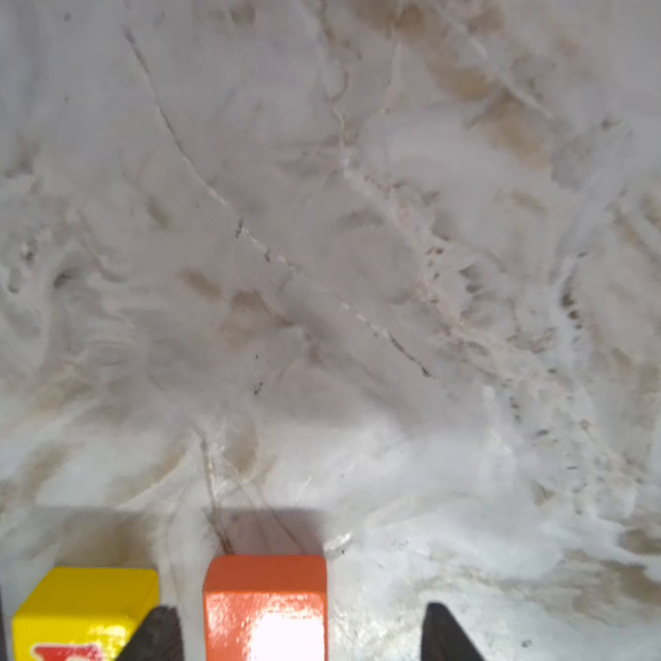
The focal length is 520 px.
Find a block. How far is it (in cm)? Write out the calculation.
Position in the image: (264, 591)
Edges: (206, 633), (326, 632)
Size in the image = sqrt((326 - 206)^2 + (633 - 632)^2) = 120 px
Actual size ≈ 2.8 cm
Depth = focal length * actual size / size in the image = 520 * 2.8 / 120 = 12.1 cm
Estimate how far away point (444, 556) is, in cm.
13.2
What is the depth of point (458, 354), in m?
0.12
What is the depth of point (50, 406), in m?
0.13
